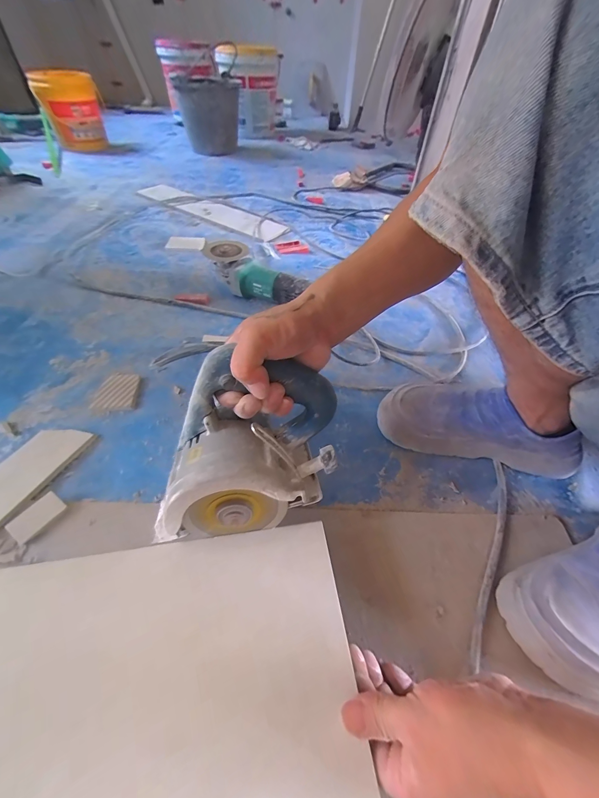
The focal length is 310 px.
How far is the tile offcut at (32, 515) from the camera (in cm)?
36.6
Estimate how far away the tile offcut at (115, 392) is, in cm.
50.6
